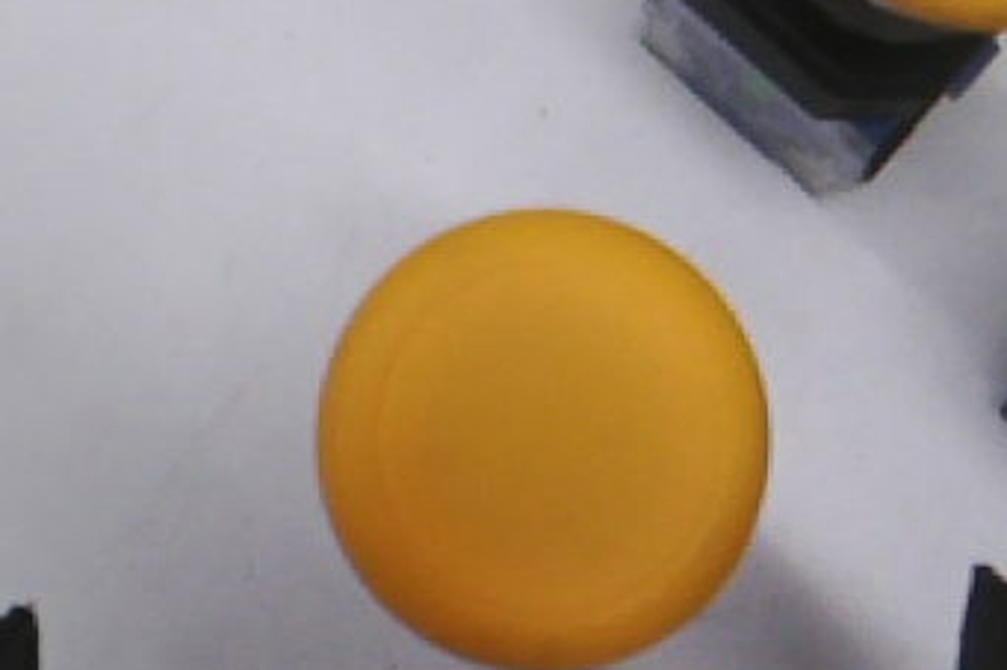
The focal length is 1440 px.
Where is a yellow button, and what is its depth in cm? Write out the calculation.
Position in the image: (544, 396)
Edge pixels: (543, 213), (543, 668)
Size in the image = 668 - 213 = 455 px
Real size ≈ 3.8 cm
Distance = focal length × real size / size in the image = 1440 × 3.8 / 455 = 12.0 cm
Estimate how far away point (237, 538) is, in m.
0.191
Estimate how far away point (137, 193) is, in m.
0.194
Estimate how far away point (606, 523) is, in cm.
11.9
